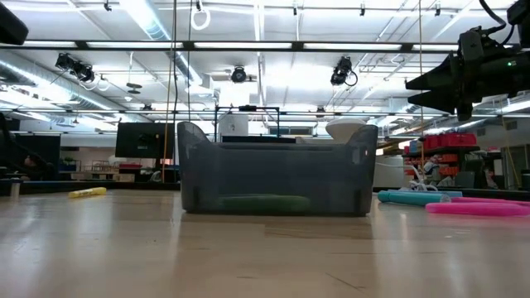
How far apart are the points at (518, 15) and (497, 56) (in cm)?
6.3
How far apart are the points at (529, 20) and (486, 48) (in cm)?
5.7
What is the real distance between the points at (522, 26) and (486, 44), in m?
0.049
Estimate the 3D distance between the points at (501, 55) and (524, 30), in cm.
4.1
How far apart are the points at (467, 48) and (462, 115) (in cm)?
15.3
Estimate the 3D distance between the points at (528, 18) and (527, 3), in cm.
2.2
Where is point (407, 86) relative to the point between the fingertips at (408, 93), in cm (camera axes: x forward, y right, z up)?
-2.2, -1.5, 0.8
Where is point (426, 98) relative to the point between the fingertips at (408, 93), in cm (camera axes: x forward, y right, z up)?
0.4, 3.5, -0.8
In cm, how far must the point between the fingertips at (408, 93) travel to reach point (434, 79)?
5.5
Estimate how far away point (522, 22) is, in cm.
39.6
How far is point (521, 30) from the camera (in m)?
0.400
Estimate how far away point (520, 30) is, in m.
0.402
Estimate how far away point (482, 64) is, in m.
0.360
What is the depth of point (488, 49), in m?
0.414
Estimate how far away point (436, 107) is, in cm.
47.7
